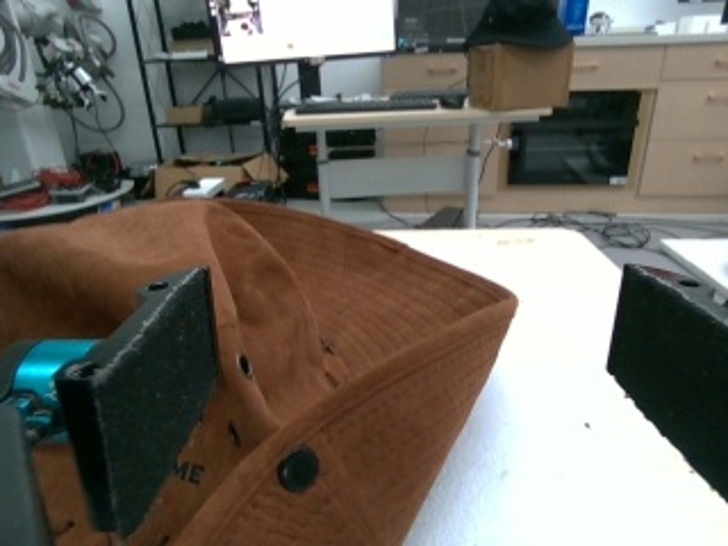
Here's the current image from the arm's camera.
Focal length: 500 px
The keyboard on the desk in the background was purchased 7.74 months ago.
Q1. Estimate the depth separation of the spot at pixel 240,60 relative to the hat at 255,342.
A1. 1.50 m

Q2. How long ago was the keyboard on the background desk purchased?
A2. 7.74 months ago

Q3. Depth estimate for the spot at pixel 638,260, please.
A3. 2.13 m

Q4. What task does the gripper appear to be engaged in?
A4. Handling or grasping a fabric item

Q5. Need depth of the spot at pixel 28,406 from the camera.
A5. 0.07 m

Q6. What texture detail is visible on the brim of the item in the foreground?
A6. Rows of parallel stitching

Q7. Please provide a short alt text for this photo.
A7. A brown hat lies on a white table between black gripper jaws in a cluttered laboratory.

